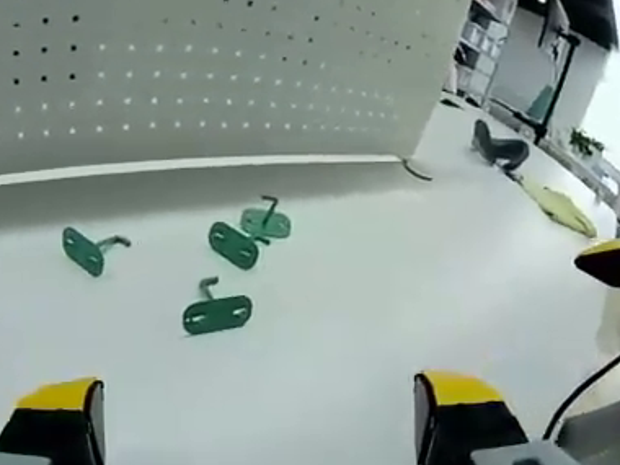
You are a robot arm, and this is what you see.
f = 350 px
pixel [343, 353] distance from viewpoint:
225 mm
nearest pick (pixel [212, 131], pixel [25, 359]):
pixel [25, 359]
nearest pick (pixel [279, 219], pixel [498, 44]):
pixel [279, 219]
